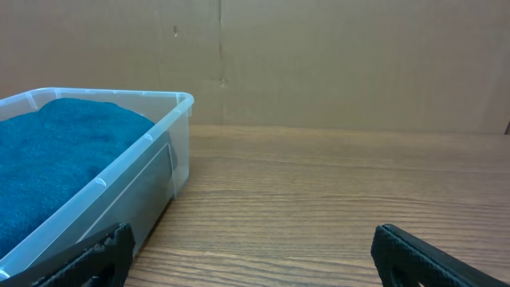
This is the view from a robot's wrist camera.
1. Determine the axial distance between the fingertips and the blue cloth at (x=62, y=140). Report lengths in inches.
7.9
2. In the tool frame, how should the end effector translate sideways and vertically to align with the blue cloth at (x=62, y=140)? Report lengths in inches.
left by 8.8, down by 2.0
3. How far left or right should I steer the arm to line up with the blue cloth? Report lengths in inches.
left by 8.8
